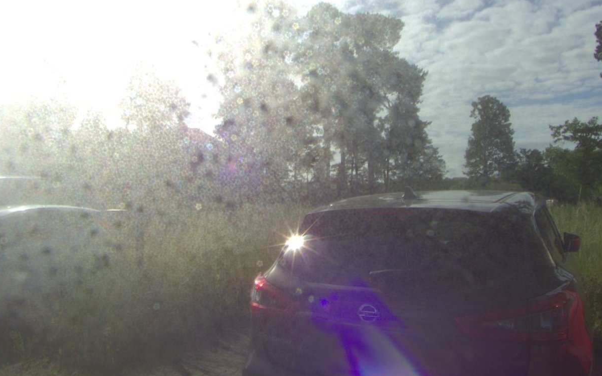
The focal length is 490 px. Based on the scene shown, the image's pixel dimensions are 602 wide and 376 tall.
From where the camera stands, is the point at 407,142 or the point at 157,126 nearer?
the point at 407,142

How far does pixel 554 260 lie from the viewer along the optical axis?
100 inches

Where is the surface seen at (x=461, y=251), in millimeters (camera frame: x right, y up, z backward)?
(911, -348, -2866)

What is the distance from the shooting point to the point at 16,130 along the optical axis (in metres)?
69.4

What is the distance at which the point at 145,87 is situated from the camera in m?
6.60

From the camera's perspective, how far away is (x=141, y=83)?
252 inches

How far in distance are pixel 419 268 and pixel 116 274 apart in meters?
3.70

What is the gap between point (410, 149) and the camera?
1836 inches

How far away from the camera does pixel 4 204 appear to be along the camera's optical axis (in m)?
7.20

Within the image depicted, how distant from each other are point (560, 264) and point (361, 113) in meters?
45.5

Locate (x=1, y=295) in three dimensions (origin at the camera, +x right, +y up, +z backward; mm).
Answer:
(-3904, -1347, -6158)

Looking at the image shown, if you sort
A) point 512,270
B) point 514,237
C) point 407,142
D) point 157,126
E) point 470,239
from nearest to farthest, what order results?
1. point 514,237
2. point 470,239
3. point 512,270
4. point 407,142
5. point 157,126

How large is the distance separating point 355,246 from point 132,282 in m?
3.50

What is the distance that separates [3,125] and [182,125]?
68.4ft

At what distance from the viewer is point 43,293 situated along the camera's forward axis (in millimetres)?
6701

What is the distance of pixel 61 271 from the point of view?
6.94 meters

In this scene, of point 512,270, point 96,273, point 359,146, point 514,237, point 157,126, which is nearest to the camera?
point 514,237

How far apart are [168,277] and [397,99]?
46856mm

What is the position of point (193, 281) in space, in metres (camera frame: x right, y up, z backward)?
(-1.37, -1.14, -6.17)

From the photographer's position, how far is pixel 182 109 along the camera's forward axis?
208 feet

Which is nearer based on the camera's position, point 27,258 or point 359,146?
point 27,258

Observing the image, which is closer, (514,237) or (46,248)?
(514,237)

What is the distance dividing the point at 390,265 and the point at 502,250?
65.7 inches
